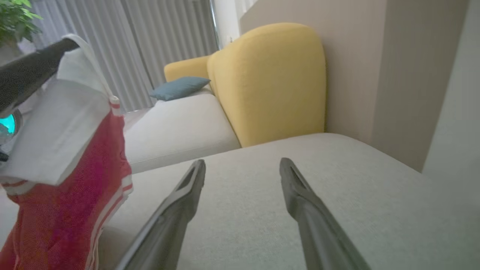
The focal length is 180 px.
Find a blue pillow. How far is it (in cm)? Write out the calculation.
Pixel: (174, 90)
Opposite edges: (154, 97), (207, 78)
Size in the image = sqrt((207 - 154)**2 + (97 - 78)**2) = 56 px
Physical size ~ 53.8 cm
Depth = focal length * physical size / size in the image = 180 * 53.8 / 56 = 172.9 cm
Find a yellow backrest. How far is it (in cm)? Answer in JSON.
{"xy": [267, 69], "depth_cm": 55.2}
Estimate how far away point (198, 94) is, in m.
1.708
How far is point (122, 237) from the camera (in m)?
0.286
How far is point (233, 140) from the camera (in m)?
0.735
